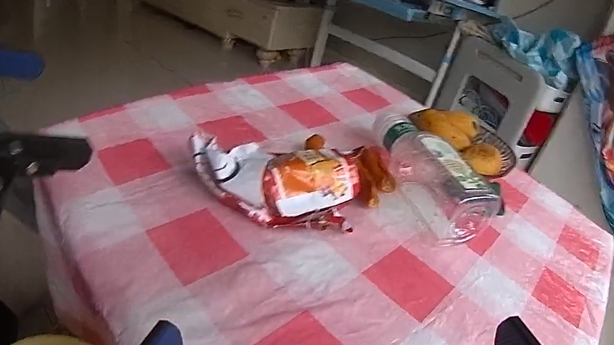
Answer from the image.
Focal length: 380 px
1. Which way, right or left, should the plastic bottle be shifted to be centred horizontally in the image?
left
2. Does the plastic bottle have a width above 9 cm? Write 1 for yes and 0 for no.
0
